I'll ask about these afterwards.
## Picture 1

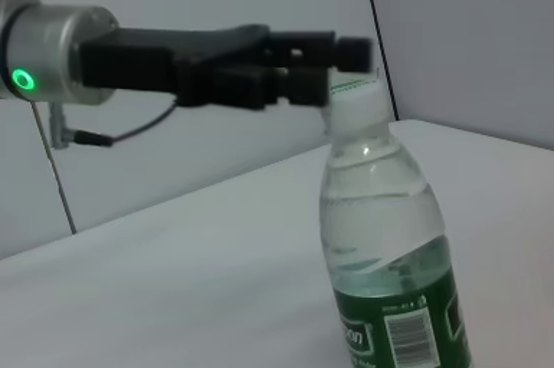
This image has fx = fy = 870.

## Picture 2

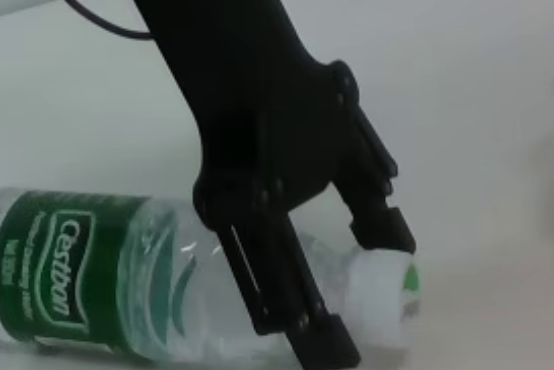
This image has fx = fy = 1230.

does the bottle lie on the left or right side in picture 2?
Left

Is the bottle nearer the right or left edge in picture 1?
Right

